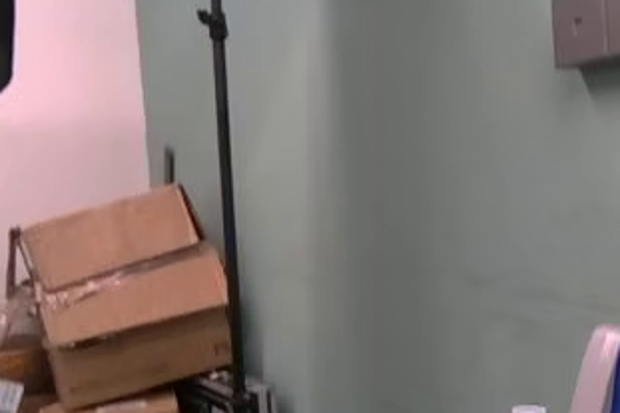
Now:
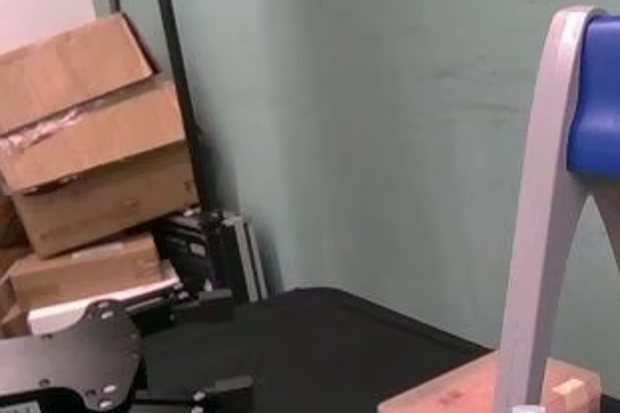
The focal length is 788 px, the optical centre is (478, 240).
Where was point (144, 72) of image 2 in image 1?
[191, 239]
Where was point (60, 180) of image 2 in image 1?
[99, 337]
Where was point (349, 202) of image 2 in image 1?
[374, 386]
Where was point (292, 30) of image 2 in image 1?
[336, 219]
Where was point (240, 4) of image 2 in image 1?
[289, 188]
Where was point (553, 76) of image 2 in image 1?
[591, 386]
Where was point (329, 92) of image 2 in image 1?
[366, 281]
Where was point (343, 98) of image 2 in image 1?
[379, 288]
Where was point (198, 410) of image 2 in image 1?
out of view
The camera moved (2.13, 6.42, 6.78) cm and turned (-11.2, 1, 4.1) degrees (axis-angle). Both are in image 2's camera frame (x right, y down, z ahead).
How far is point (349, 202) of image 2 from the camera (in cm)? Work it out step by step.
In image 1: (374, 386)
Lens distortion: small
With the camera's turn undone = (374, 386) rotated by (11.2, -1, -4.1) degrees = (367, 238)
Shift in y = 238 - 202 = 36 px
Pixels from centre = 238 - 240 = -2 px
Depth = (focal length · move down - pixels from centre · move ahead) / shift = (788 · 6.42 - (-2) · 6.78) / 36 = (5058.96 - (-13.56)) / 36 = 5072.52 / 36 = 140.9 cm
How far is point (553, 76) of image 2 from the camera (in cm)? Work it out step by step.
In image 1: (591, 386)
Lens distortion: small
With the camera's turn undone = (591, 386) rotated by (11.2, -1, -4.1) degrees = (580, 223)
Shift in y = 223 - 76 = 147 px
Pixels from centre = 223 - 240 = -17 px
Depth = (focal length · move down - pixels from centre · move ahead) / shift = (788 · 6.42 - (-17) · 6.78) / 147 = (5058.96 - (-115.26)) / 147 = 5174.22 / 147 = 35.2 cm
